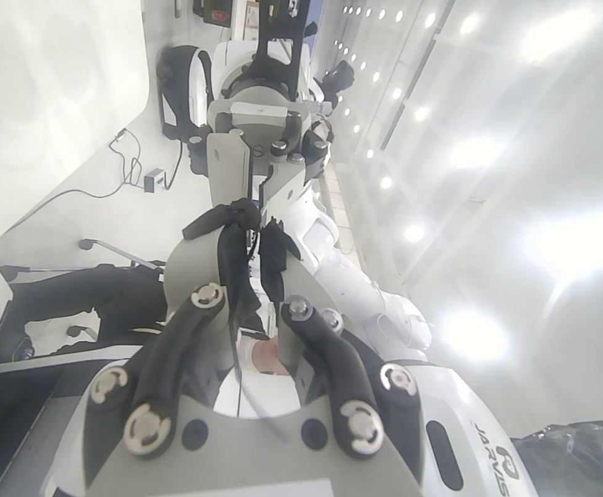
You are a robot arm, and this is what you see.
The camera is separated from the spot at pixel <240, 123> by seven inches.
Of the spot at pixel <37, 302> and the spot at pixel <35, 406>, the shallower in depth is the spot at pixel <35, 406>.
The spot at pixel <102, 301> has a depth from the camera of thirty-two inches.
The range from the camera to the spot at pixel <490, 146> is one hundred eighty-two inches.
